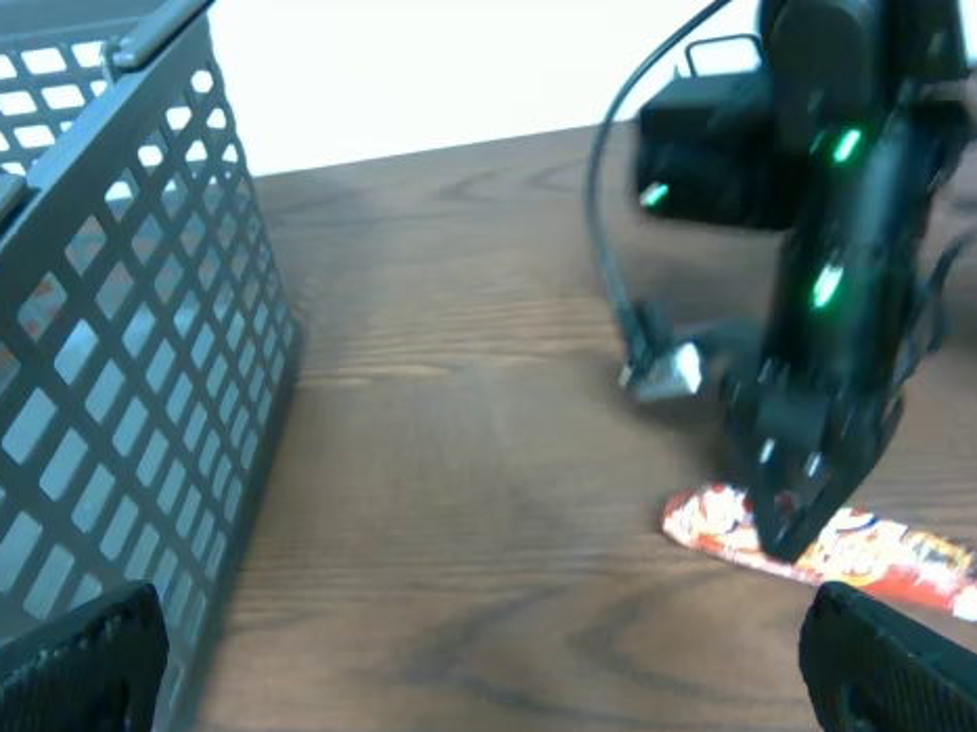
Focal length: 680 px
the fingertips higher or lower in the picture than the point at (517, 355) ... Lower.
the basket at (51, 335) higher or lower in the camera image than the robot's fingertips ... Higher.
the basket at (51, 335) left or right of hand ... Left.
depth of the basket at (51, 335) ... 23.9 centimeters.
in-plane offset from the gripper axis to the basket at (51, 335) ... Left by 15.1 centimeters, then down by 2.0 centimeters.
